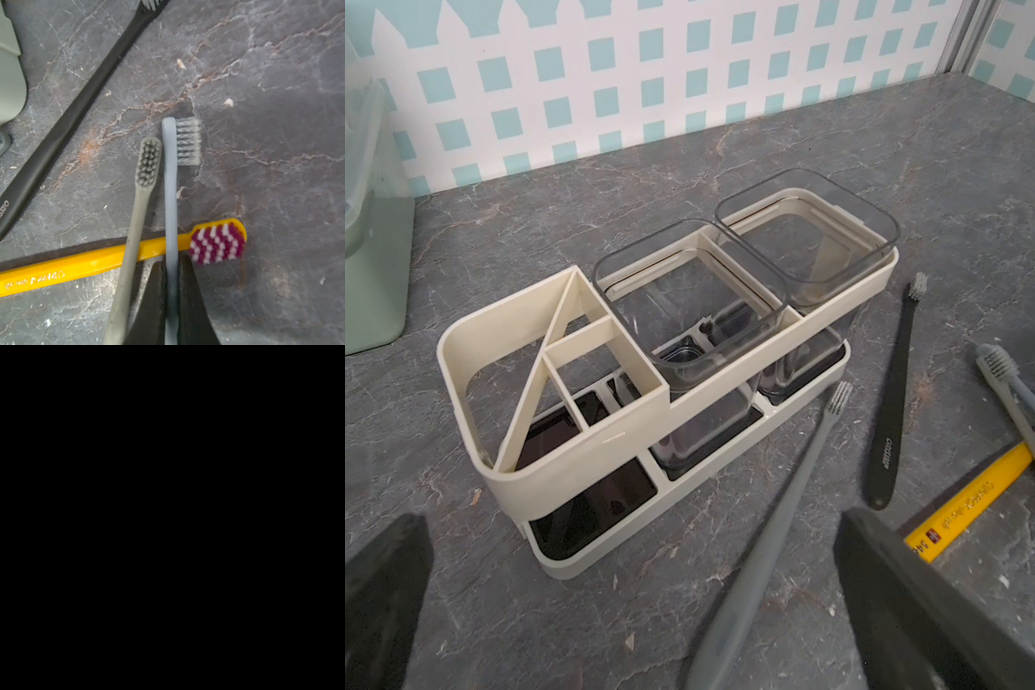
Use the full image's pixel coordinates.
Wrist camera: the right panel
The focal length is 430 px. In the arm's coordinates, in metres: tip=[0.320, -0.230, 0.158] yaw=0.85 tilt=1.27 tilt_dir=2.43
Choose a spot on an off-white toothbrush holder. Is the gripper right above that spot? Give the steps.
Off-white toothbrush holder: pixel (582, 463)
Going straight down, the gripper lands at: (650, 659)
Offset right in the image ≈ -0.019 m
Offset up in the image ≈ 0.039 m
Image right, in the arm's axes = (cos(yaw), sin(yaw)) = (cos(0.85), sin(0.85)) = (0.660, 0.751)
Image up, in the arm's axes = (-sin(yaw), cos(yaw)) = (-0.751, 0.660)
Move = offset right × image right + offset up × image up = -0.019 × (0.660, 0.751) + 0.039 × (-0.751, 0.660) = (-0.042, 0.011) m
Target = tip + move = (0.320, -0.230) + (-0.042, 0.011) = (0.278, -0.219) m
Distance to move = √((-0.042)² + 0.011²) = 0.043 m
Lined up (within 0.02 m)? 0.043 ≥ 0.02, so no
